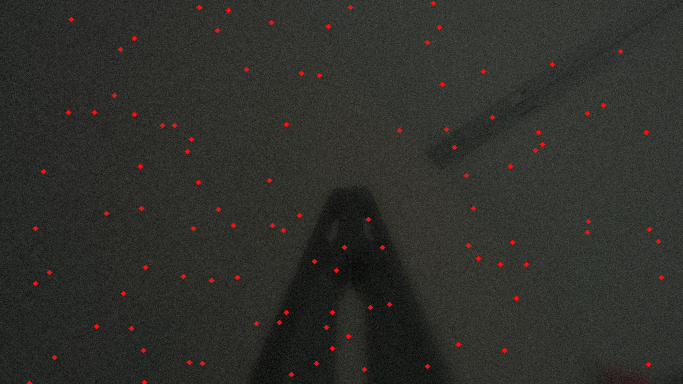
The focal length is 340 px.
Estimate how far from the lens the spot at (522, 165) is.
Maybe 73.1 centimetres.
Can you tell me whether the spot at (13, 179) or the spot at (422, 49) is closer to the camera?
Going with the spot at (13, 179).
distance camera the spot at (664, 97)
56.3 centimetres from the camera.
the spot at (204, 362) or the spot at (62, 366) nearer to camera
Looks like the spot at (62, 366).
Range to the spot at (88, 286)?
It's roughly 13.7 centimetres from the lens.
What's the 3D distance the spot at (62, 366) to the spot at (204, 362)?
They're about 5.3 centimetres apart.
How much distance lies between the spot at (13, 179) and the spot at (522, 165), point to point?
Roughly 79.6 centimetres.
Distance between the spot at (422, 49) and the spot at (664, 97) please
The distance is about 42.4 centimetres.
